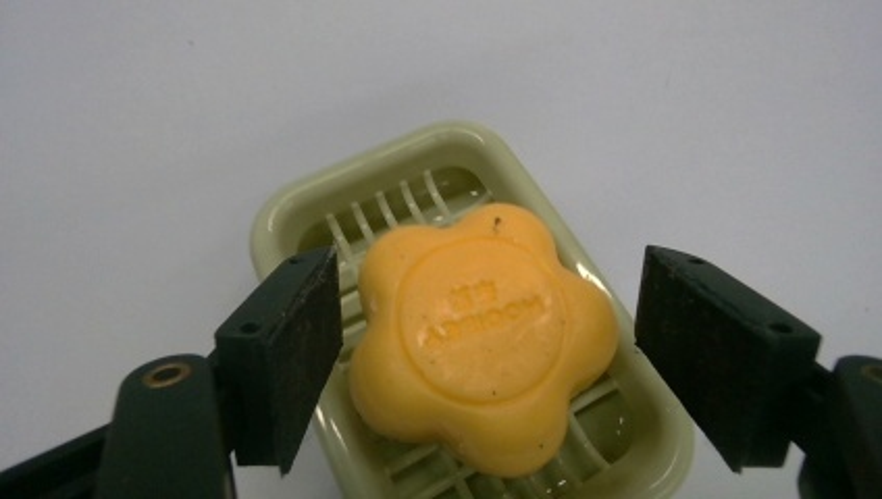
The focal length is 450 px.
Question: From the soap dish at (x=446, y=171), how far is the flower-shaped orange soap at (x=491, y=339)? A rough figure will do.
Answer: approx 0.07 meters

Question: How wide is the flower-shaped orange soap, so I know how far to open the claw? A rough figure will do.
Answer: I'd estimate 0.06 meters.

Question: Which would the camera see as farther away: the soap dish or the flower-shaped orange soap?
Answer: The soap dish, by depth.

